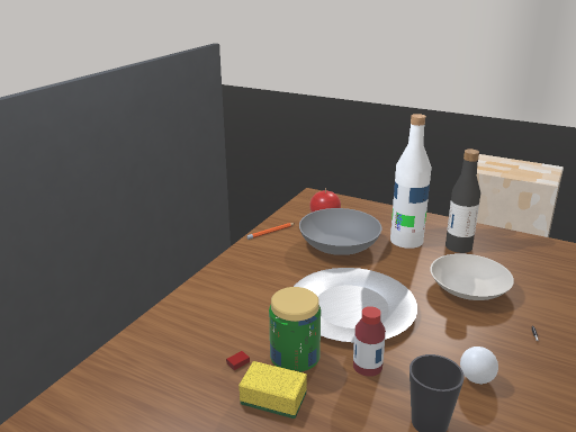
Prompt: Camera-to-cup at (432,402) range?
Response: Looks like 0.77 metres.

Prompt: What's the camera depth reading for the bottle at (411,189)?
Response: 1.23 metres, roughly.

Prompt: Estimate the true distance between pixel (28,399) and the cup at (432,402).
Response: 0.91 metres or so.

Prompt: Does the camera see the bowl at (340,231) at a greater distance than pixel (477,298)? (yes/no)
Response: yes

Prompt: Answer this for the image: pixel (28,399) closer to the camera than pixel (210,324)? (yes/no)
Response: no

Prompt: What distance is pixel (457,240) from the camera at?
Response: 1.26 metres from the camera.

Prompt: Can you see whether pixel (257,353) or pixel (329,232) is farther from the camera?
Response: I think pixel (329,232).

